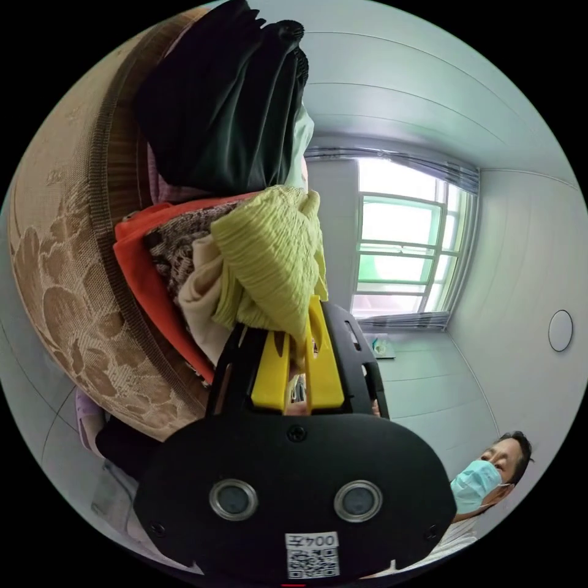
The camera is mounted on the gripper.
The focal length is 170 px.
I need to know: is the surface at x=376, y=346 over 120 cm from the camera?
yes
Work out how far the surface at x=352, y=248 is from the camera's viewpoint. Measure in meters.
Around 2.750 m.
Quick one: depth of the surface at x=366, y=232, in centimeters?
262.9 cm.
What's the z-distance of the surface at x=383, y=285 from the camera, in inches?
Maybe 120.6 in.
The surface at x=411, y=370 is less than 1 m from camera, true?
no
